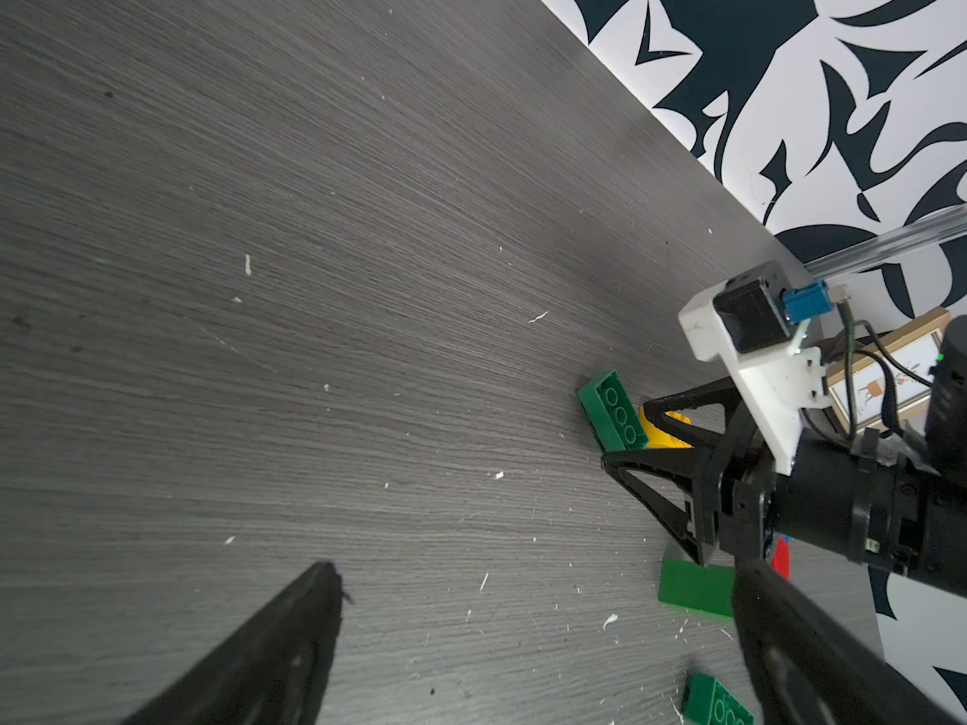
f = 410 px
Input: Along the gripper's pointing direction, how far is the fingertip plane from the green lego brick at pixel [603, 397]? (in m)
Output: approx. 0.205 m
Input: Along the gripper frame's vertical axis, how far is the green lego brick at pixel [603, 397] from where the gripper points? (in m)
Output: down: 0.082 m
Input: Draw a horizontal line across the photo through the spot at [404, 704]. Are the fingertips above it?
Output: yes
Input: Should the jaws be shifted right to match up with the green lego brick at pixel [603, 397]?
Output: yes
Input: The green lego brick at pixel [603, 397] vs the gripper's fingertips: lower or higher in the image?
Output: higher
